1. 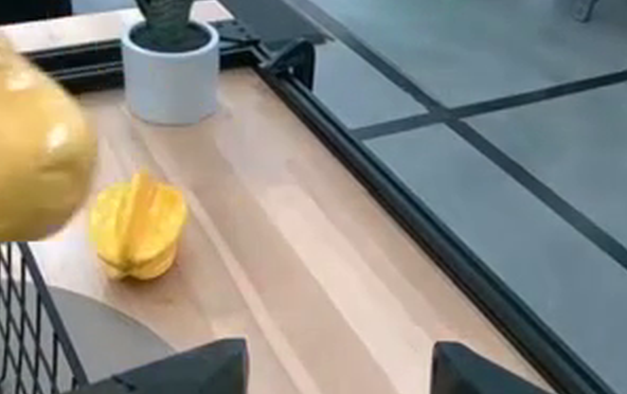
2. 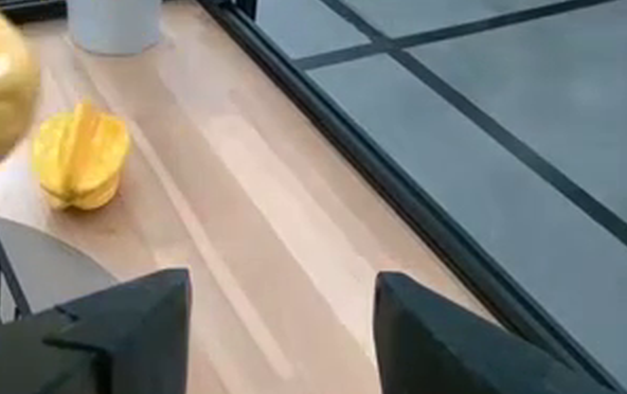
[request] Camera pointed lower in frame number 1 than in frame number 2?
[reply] no
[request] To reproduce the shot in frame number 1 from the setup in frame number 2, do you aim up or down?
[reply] up
